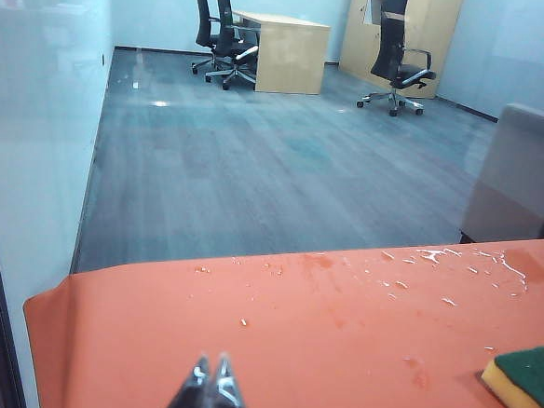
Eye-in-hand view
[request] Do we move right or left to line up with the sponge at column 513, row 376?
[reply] right
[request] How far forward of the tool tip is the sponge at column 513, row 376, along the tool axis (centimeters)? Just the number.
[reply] 17.3
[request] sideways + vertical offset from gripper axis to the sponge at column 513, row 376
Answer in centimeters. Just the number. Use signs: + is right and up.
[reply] [22.0, -21.0]
